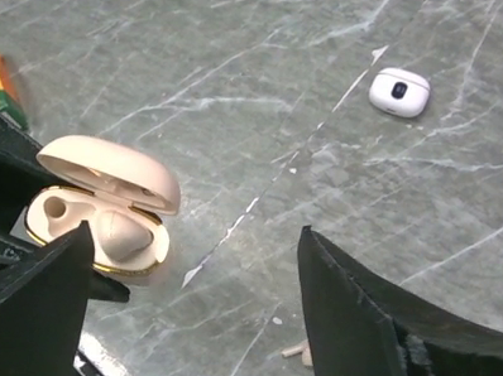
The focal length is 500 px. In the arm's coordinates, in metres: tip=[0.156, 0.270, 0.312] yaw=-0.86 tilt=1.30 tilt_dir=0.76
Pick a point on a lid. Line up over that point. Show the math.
Lid: at (97, 164)
Spot straight below the gripper: (269, 347)
Gap right in the picture: about -0.032 m
Gap up in the picture: about 0.027 m
Picture right, in the arm's axes = (cos(yaw), sin(yaw)) = (cos(-0.86), sin(-0.86)) = (0.652, -0.758)
Picture up, in the arm's axes = (-sin(yaw), cos(yaw)) = (0.758, 0.652)
Move = gap right * picture right + gap up * picture up = -0.032 * (0.652, -0.758) + 0.027 * (0.758, 0.652) = (0.000, 0.042) m
Target = tip + move = (0.156, 0.270) + (0.000, 0.042) = (0.156, 0.312) m
Distance to move = sqrt(0.000^2 + 0.042^2) = 0.042 m
Lined up before the move (within 0.02 m)? 0.042 >= 0.02, so no
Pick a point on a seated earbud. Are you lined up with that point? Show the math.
Seated earbud: at (120, 236)
Spot straight below the gripper: (269, 347)
Gap right in the picture: about -0.026 m
Gap up in the picture: about 0.005 m
Picture right, in the arm's axes = (cos(yaw), sin(yaw)) = (cos(-0.86), sin(-0.86)) = (0.652, -0.758)
Picture up, in the arm's axes = (-sin(yaw), cos(yaw)) = (0.758, 0.652)
Move = gap right * picture right + gap up * picture up = -0.026 * (0.652, -0.758) + 0.005 * (0.758, 0.652) = (-0.013, 0.023) m
Target = tip + move = (0.156, 0.270) + (-0.013, 0.023) = (0.143, 0.293) m
Distance to move = sqrt((-0.013)^2 + 0.023^2) = 0.026 m
Lined up (within 0.02 m)? 0.026 >= 0.02, so no
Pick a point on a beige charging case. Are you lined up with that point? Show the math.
Beige charging case: at (118, 188)
Spot straight below the gripper: (269, 347)
Gap right in the picture: about -0.030 m
Gap up in the picture: about 0.025 m
Picture right, in the arm's axes = (cos(yaw), sin(yaw)) = (cos(-0.86), sin(-0.86)) = (0.652, -0.758)
Picture up, in the arm's axes = (-sin(yaw), cos(yaw)) = (0.758, 0.652)
Move = gap right * picture right + gap up * picture up = -0.030 * (0.652, -0.758) + 0.025 * (0.758, 0.652) = (-0.001, 0.039) m
Target = tip + move = (0.156, 0.270) + (-0.001, 0.039) = (0.155, 0.309) m
Distance to move = sqrt((-0.001)^2 + 0.039^2) = 0.039 m
Lined up (within 0.02 m)? 0.039 >= 0.02, so no
